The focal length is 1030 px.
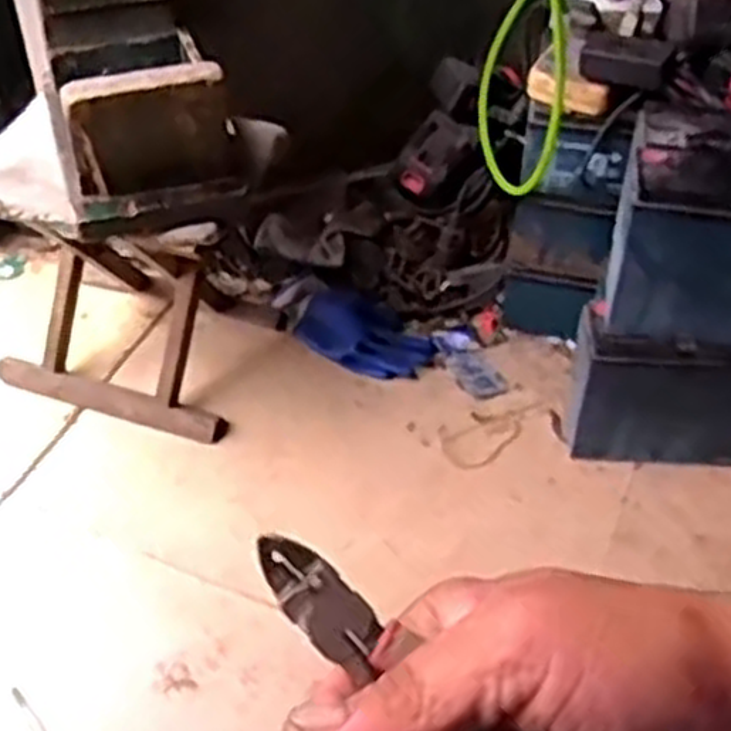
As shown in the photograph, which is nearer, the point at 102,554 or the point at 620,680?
the point at 620,680

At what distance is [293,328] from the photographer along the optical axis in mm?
1273

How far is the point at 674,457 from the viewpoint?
3.718ft

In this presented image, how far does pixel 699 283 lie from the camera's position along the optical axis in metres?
0.968

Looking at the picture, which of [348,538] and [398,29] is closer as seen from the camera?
[348,538]

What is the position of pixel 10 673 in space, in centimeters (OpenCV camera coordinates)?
(-32.5, 28.1, 96.7)

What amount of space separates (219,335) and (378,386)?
203 millimetres

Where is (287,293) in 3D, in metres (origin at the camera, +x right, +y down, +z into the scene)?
(-0.099, -0.092, 1.303)

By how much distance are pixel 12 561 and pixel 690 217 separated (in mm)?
730

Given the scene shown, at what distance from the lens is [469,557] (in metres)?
1.048

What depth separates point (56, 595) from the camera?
1.020m

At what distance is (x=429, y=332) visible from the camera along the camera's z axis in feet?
4.164

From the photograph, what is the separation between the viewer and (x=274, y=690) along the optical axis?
0.958 meters

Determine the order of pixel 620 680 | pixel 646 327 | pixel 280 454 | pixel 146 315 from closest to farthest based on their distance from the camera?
pixel 620 680 → pixel 646 327 → pixel 280 454 → pixel 146 315

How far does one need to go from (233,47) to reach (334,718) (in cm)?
120.8

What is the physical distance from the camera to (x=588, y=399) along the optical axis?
111.0 centimetres

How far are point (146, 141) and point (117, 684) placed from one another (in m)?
0.486

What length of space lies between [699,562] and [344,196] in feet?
2.015

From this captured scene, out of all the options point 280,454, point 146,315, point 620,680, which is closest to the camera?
point 620,680

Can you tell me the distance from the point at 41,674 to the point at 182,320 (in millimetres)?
401

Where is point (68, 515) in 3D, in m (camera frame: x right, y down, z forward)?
(-0.306, 0.154, 1.078)

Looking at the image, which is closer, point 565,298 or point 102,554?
point 102,554

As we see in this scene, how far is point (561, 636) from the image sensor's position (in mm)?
277
